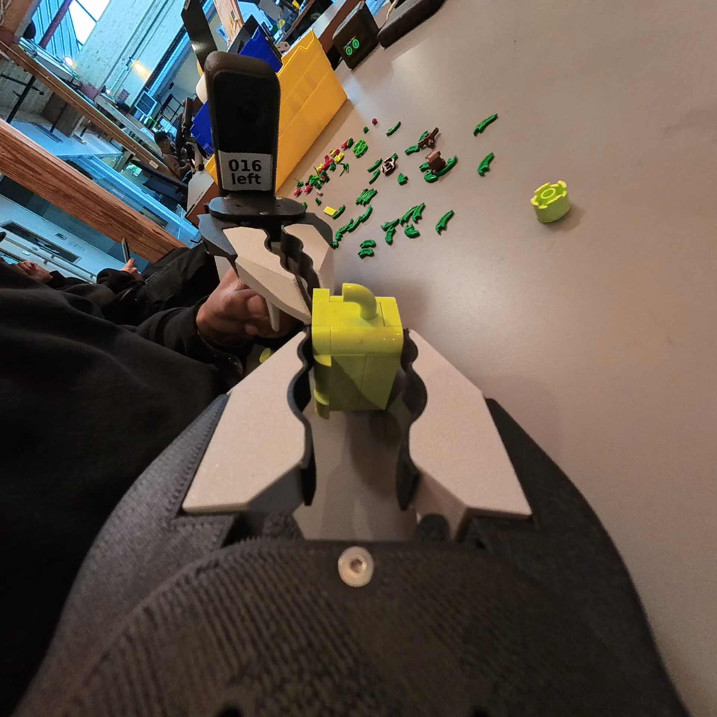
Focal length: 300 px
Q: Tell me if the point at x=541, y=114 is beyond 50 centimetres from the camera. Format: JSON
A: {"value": false}
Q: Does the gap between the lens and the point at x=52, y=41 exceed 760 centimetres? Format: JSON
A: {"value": false}
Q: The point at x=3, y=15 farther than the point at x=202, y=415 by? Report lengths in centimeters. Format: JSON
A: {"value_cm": 338.2}
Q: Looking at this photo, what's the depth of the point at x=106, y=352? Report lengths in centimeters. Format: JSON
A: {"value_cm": 25.2}
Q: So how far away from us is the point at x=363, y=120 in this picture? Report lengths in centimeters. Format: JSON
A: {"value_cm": 44.2}
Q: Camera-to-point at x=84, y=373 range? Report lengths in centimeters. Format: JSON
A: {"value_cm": 22.8}
